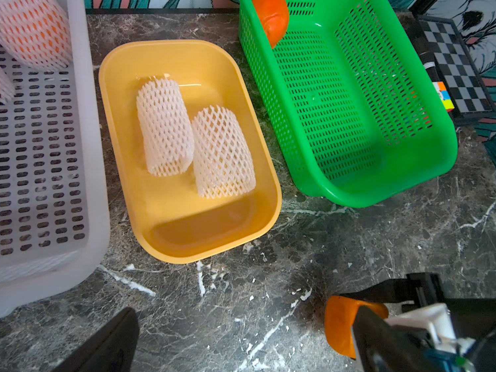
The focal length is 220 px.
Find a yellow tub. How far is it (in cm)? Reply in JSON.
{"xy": [186, 227], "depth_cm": 28.2}
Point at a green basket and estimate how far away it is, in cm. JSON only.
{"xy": [364, 127], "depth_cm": 41.4}
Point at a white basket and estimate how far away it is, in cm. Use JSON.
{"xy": [18, 185], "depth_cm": 24.8}
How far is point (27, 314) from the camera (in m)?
0.223
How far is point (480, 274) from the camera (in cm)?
40.3
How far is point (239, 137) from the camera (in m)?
0.284
